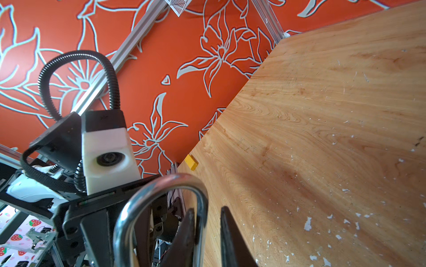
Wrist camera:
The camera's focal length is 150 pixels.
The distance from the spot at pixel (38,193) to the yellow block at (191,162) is 40.1 cm.
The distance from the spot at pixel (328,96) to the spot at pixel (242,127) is 23.6 cm.
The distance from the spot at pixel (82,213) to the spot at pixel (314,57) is 59.1 cm.
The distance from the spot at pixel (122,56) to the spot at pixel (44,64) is 24.2 cm.
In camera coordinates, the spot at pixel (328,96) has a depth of 33.6 cm.
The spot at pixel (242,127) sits 50.1 cm from the camera.
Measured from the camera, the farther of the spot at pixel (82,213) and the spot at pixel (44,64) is the spot at pixel (44,64).
